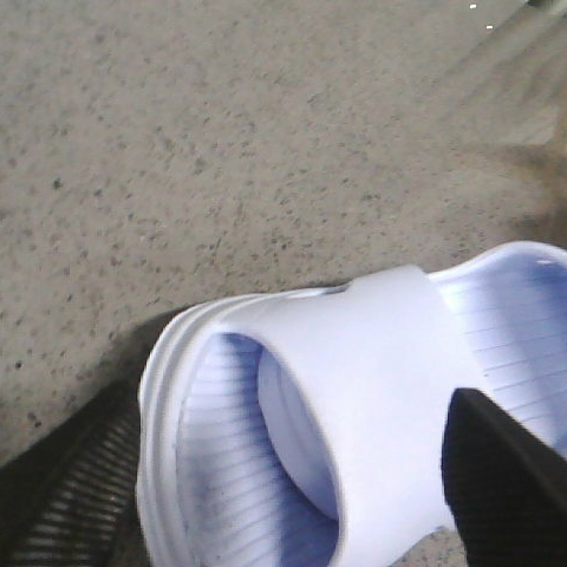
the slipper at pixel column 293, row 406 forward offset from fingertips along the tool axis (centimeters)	5.2
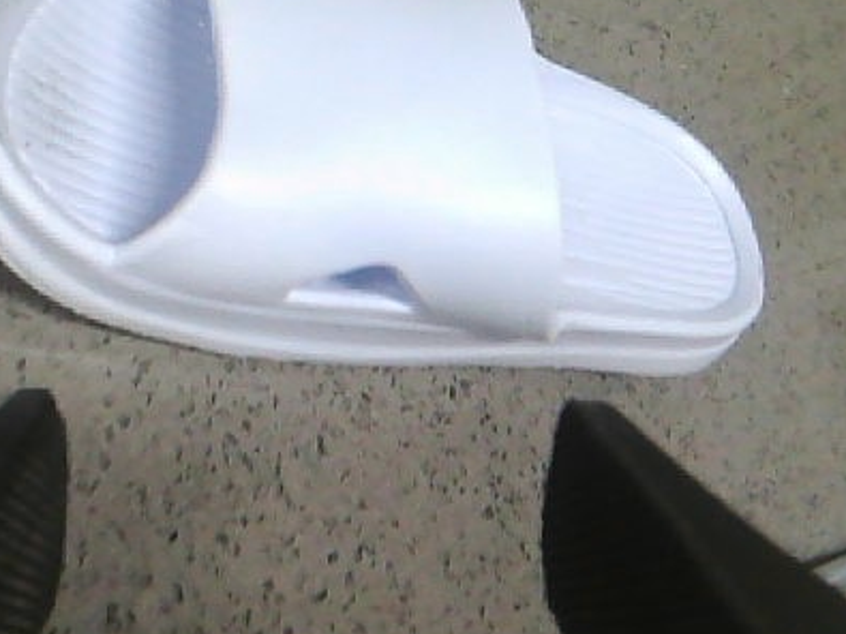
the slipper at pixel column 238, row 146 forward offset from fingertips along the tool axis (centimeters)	9.4
